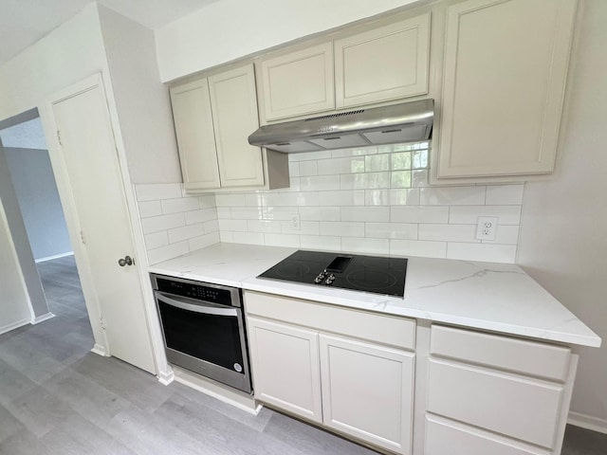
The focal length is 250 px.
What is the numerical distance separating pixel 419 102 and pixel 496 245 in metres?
0.95

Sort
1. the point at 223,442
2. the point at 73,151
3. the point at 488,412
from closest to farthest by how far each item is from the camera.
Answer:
1. the point at 488,412
2. the point at 223,442
3. the point at 73,151

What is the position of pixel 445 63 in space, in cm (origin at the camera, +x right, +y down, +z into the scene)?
(63, -72, 109)

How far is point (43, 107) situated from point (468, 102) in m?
2.83

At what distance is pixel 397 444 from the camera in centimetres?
121

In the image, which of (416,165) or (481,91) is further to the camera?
(416,165)

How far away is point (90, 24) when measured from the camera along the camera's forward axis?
149 centimetres

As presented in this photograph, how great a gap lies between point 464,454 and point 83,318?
378 cm

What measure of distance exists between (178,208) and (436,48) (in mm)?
1880

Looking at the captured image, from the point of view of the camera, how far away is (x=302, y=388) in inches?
54.8

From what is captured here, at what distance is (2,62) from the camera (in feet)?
6.53

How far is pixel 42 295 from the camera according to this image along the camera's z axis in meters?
2.96

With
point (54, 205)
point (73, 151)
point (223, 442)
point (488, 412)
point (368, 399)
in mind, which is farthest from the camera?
point (54, 205)

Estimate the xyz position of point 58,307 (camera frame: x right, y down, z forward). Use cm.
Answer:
(-319, 104, 322)

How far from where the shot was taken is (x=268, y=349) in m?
1.42

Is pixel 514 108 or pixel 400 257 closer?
pixel 514 108

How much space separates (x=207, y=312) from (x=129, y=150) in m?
1.16

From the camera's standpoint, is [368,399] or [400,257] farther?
[400,257]

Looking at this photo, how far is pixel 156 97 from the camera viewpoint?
176 centimetres

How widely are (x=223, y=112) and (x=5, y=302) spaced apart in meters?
3.34

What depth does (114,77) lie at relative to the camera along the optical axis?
59.9 inches

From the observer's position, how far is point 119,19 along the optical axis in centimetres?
154

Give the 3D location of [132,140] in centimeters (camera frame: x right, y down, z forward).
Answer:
(-112, -57, 162)
